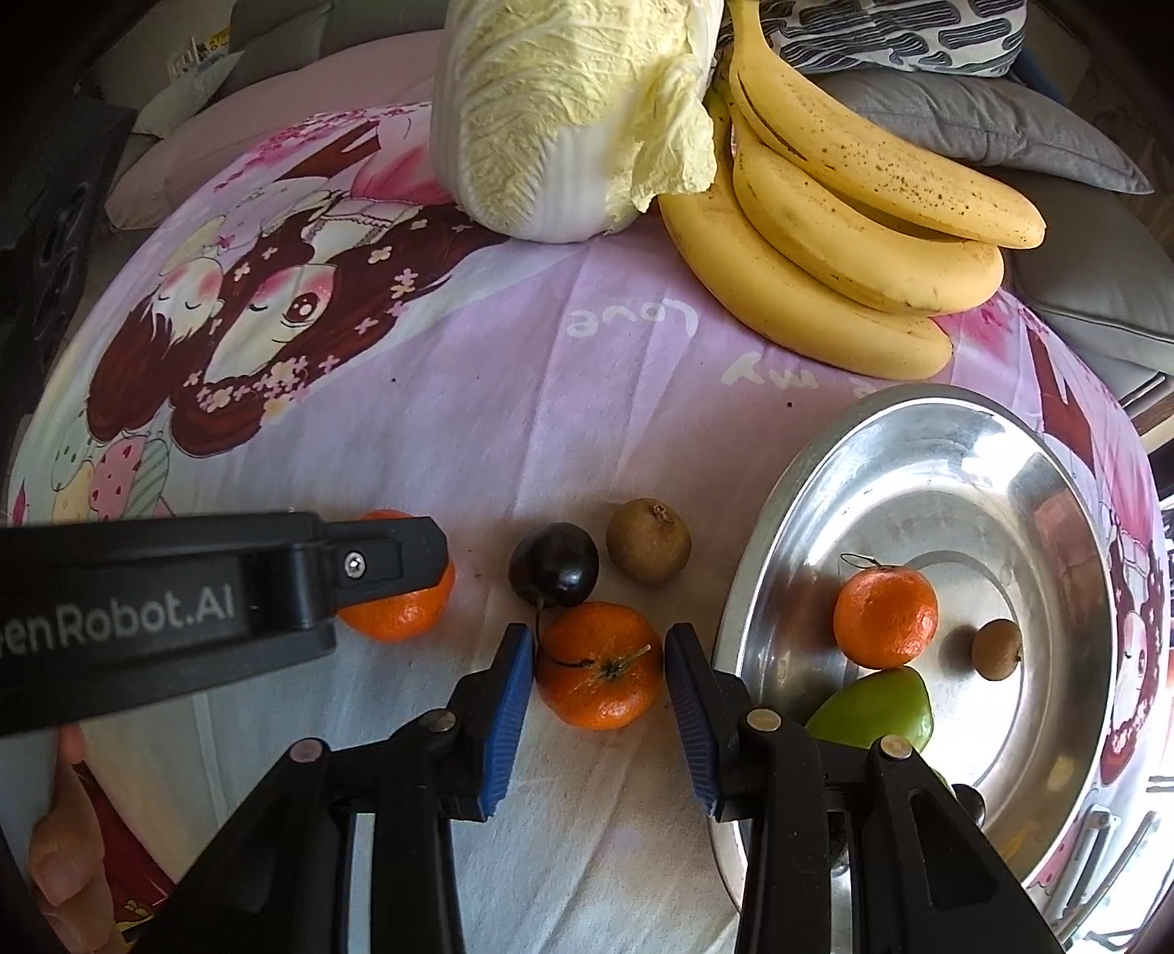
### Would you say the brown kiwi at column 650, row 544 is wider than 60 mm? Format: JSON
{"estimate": false}

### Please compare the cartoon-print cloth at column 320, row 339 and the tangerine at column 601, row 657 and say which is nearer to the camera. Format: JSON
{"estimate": "tangerine"}

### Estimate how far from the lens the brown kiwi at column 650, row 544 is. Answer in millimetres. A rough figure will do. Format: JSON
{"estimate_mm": 133}

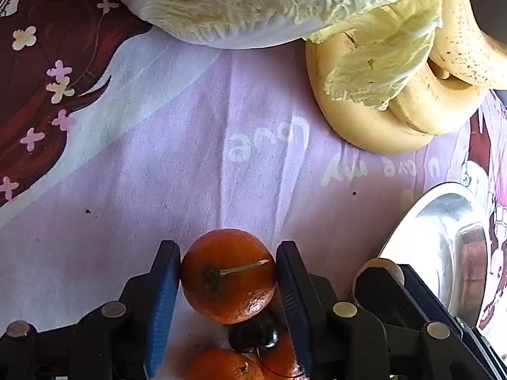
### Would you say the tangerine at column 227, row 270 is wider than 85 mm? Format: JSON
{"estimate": false}

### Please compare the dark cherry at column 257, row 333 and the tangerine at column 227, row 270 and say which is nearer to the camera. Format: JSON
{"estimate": "tangerine"}

